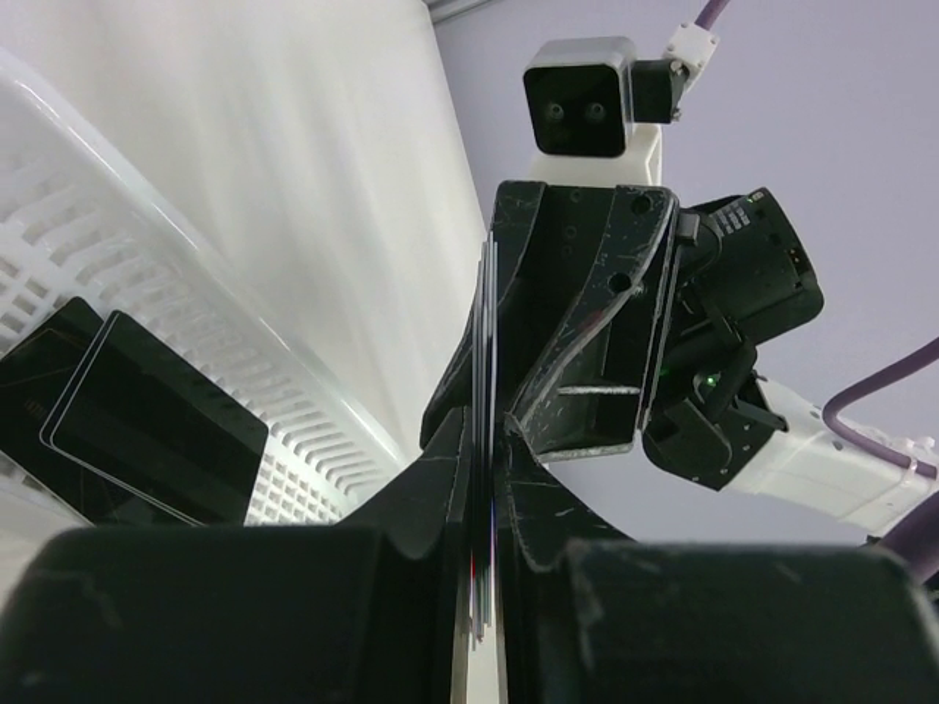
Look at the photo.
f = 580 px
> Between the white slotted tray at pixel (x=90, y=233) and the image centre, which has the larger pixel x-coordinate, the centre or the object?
the centre
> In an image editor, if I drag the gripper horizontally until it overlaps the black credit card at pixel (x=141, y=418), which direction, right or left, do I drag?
left
